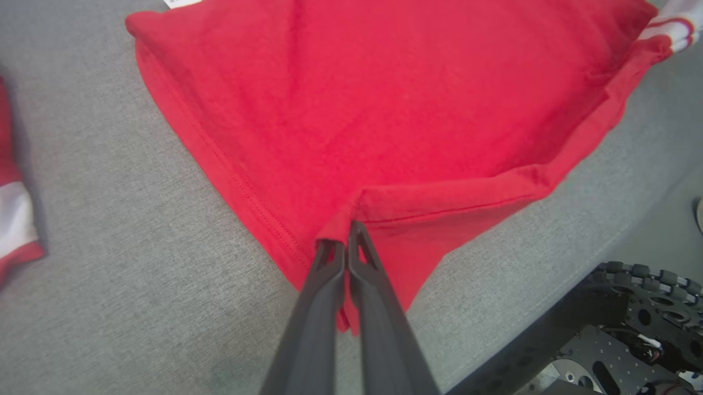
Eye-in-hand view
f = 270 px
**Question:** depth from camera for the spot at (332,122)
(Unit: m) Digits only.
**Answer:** 0.183

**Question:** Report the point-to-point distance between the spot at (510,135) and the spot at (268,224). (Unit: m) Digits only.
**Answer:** 0.185

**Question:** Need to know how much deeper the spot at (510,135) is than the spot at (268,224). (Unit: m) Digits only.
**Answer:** 0.042

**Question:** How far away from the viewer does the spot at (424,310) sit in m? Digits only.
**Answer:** 0.169

